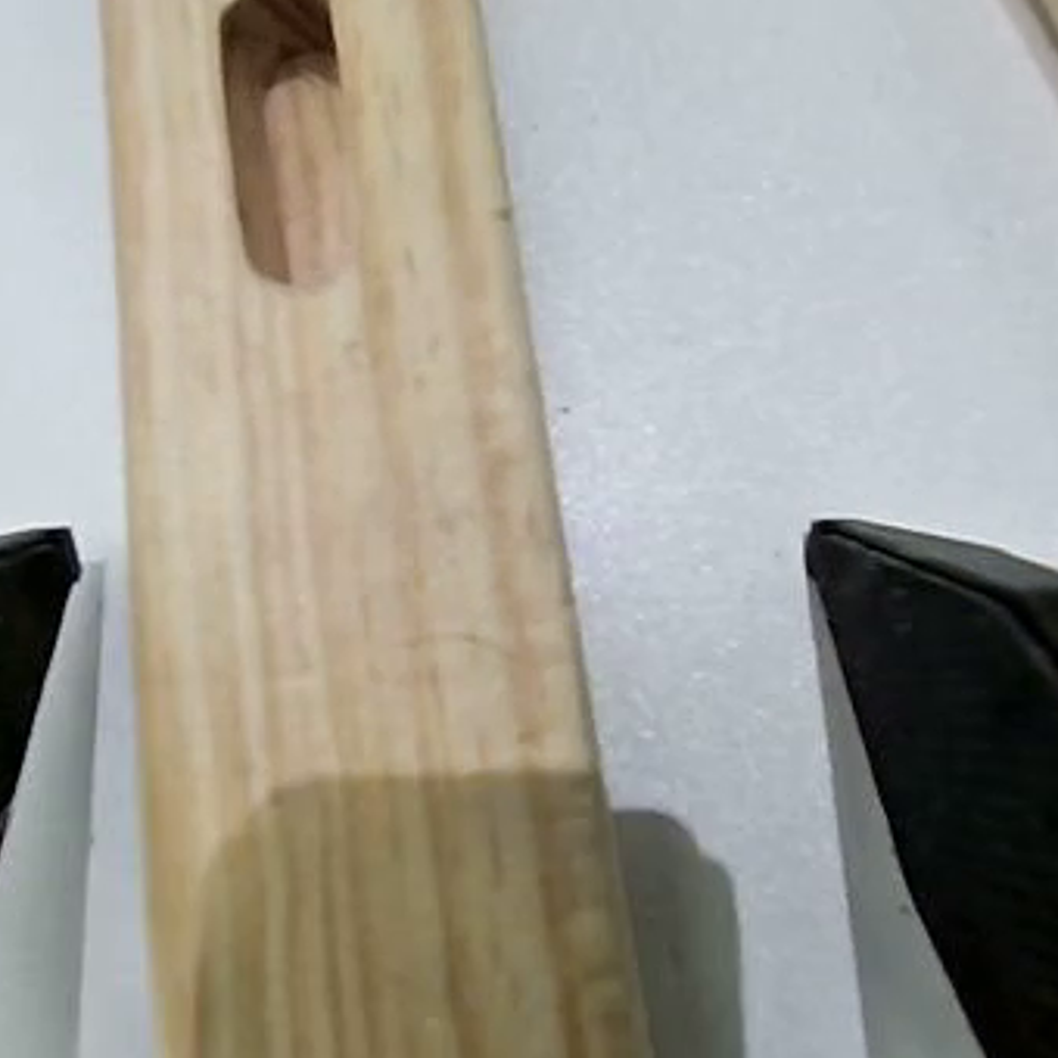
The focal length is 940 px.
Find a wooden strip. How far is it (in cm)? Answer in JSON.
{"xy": [399, 991], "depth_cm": 7.1}
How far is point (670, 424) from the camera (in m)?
0.108
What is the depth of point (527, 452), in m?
0.081
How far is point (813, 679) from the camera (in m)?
0.101
